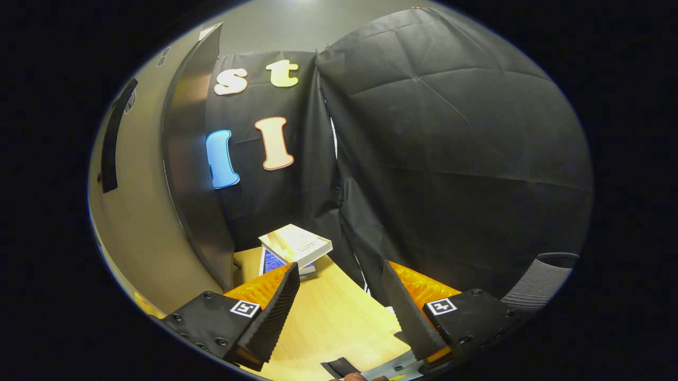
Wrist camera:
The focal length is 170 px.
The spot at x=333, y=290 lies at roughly 0.449 m from the camera.
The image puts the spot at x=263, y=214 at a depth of 0.771 m.
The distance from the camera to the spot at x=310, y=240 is 0.565 m.
